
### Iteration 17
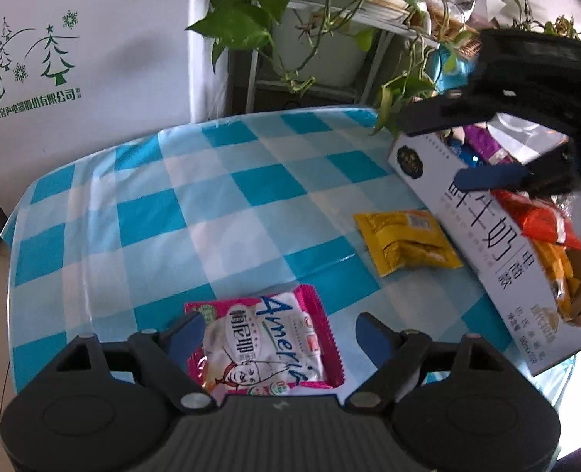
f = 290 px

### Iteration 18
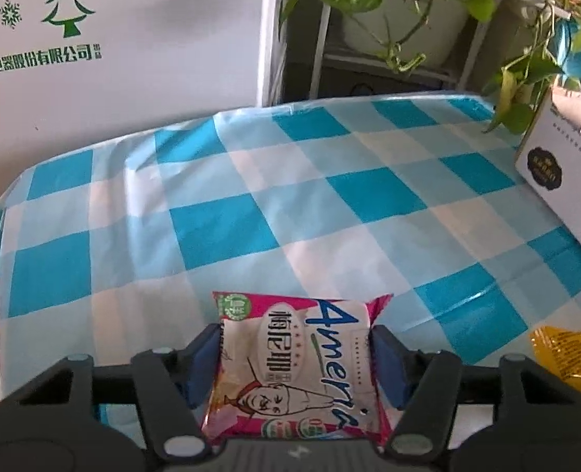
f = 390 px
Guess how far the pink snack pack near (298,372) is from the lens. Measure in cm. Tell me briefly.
It's roughly 13.7 centimeters from the lens.
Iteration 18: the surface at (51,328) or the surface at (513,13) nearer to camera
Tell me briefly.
The surface at (51,328), I think.
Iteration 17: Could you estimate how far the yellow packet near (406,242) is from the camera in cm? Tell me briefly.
The depth is 21.7 centimeters.
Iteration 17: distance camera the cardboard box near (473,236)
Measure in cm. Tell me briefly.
22.3 centimeters or so.
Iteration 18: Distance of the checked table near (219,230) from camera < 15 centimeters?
no
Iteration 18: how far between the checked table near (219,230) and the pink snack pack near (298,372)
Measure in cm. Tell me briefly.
Around 11.8 centimeters, point to point.
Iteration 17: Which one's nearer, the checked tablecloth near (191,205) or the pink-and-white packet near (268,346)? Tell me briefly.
The pink-and-white packet is nearer.
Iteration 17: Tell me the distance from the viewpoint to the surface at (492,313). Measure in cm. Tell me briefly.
Approximately 20.8 centimeters.
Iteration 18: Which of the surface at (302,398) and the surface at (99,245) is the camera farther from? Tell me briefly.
The surface at (99,245), it's more distant.
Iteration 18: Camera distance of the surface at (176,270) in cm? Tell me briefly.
The camera is 20.7 centimeters from the surface at (176,270).
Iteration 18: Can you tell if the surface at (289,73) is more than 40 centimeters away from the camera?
yes
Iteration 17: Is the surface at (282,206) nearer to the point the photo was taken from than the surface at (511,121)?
yes
